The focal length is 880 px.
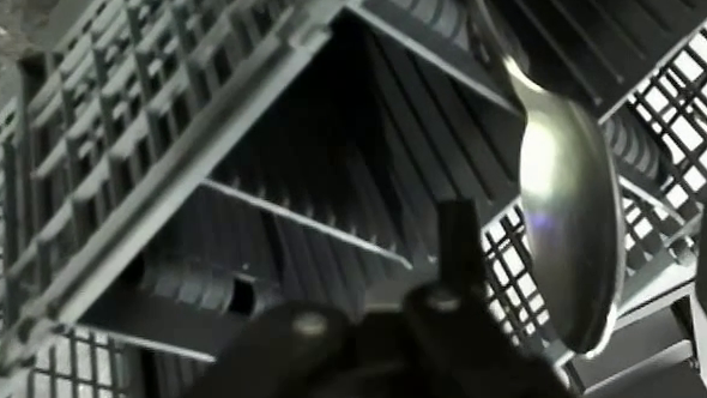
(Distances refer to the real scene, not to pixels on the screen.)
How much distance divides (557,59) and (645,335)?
382mm

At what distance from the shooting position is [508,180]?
21.2 cm

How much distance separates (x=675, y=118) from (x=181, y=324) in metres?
0.15

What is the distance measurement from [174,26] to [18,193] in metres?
0.07

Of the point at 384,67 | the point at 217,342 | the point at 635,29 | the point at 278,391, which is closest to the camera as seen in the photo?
the point at 278,391

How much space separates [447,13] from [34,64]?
145mm

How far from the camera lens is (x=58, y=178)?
22.1 centimetres

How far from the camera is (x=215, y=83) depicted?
0.570 ft

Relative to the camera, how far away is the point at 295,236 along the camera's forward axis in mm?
257

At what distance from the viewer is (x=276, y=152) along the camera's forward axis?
216 millimetres

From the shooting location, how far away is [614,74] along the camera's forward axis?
0.20m

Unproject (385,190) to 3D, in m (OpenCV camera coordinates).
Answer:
(0.009, -0.003, 0.241)

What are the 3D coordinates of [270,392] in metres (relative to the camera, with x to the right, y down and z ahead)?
(-0.010, 0.023, 0.106)

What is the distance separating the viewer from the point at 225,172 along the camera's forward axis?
0.19 m

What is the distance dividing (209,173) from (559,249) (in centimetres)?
7.6

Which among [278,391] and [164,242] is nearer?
[278,391]

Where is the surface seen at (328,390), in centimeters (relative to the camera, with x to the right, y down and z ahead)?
(-0.3, 2.5, 11.6)

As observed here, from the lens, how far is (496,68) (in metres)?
0.20

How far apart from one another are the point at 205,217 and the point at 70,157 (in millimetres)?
46

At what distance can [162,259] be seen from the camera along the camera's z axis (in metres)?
0.23

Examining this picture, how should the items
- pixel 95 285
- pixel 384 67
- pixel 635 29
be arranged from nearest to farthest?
pixel 95 285, pixel 635 29, pixel 384 67

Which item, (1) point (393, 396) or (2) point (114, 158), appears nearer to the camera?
(1) point (393, 396)
